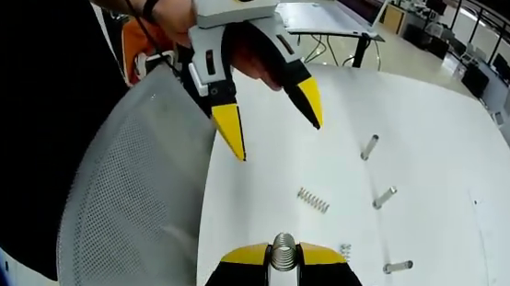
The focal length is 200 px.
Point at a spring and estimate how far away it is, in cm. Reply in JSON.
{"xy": [304, 193], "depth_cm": 29.4}
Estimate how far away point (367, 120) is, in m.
0.400
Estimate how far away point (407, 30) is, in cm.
308.8
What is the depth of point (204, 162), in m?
0.339
